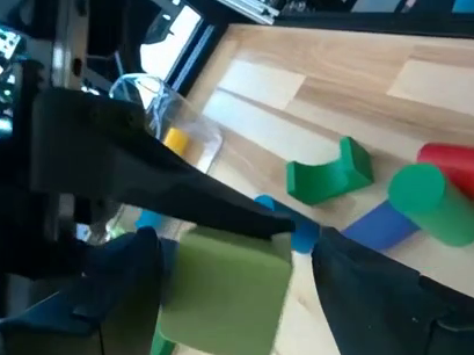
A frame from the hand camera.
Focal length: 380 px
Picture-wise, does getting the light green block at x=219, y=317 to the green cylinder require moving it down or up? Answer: Up.
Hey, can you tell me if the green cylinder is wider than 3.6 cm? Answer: No.
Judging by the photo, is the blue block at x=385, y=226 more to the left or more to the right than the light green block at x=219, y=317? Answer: Right.
